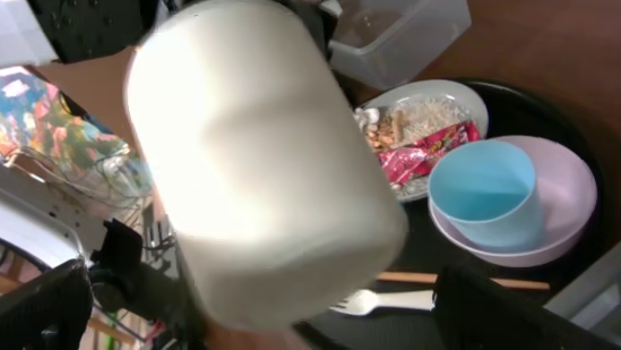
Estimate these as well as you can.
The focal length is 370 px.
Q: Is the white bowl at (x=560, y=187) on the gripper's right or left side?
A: right
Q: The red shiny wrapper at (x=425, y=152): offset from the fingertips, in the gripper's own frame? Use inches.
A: right: 7 in, then down: 4 in, then forward: 12 in
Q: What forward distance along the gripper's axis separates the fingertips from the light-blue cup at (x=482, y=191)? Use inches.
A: 8 in
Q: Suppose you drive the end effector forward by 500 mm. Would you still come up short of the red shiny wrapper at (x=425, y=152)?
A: no
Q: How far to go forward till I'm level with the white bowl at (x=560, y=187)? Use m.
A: 0.19 m
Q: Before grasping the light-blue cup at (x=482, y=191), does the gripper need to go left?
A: no
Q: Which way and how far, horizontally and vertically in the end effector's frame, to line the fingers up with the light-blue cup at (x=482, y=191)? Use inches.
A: right: 7 in, then down: 4 in
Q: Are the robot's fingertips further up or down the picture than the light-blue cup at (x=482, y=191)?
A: down
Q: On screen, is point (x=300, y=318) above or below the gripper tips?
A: below
